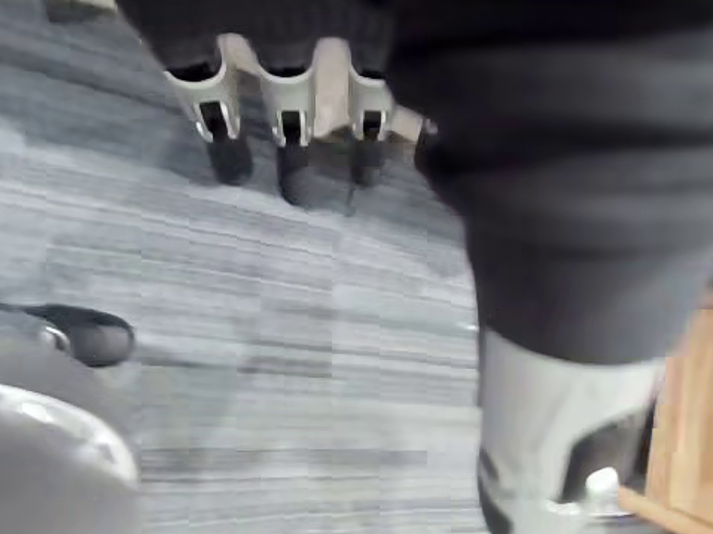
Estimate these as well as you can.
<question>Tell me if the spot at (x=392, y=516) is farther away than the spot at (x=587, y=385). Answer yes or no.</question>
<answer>yes</answer>
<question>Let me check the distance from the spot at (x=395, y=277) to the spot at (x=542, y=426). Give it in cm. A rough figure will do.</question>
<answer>61 centimeters</answer>
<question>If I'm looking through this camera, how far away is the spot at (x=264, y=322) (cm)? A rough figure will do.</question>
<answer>60 centimeters</answer>
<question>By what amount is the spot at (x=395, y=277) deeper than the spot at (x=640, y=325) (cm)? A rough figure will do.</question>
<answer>62 centimeters</answer>
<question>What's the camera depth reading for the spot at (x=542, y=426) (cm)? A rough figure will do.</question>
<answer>8 centimeters</answer>
